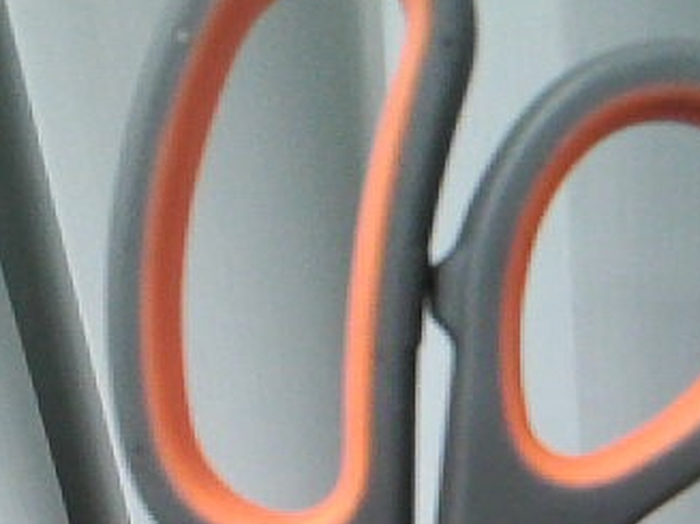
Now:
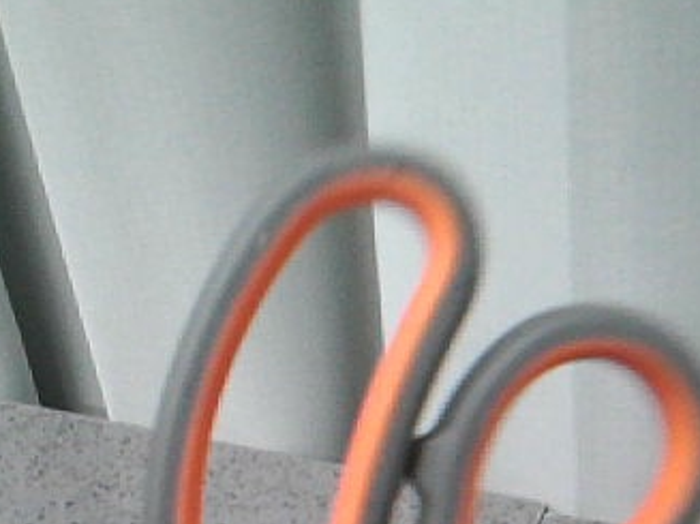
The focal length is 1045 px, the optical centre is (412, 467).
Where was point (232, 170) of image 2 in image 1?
[280, 428]
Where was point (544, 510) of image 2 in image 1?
out of view
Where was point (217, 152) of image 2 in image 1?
[267, 414]
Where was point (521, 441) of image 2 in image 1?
out of view
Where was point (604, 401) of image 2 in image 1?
out of view
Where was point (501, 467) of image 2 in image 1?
out of view
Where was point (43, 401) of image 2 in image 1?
out of view
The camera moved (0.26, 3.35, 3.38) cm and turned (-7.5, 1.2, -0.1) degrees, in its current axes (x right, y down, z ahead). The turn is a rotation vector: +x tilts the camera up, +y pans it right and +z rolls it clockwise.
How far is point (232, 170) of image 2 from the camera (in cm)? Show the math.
In image 1: (280, 428)
Lens distortion: small
Without the rotation = (280, 428) rotated by (7.5, -1.2, 0.1) degrees = (256, 289)
Shift in y = 289 - 170 = 119 px
Pixels from centre = 289 - 467 = -178 px
Depth = (focal length × move down - pixels from centre × move ahead) / shift = (1045 × 3.35 - (-178) × 3.38) / 119 = (3500.75 - (-601.64)) / 119 = 4102.39 / 119 = 34.5 cm
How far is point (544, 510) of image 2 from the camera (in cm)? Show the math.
In image 1: out of view, so can't triangulate
Depth ≈ 36.5 cm
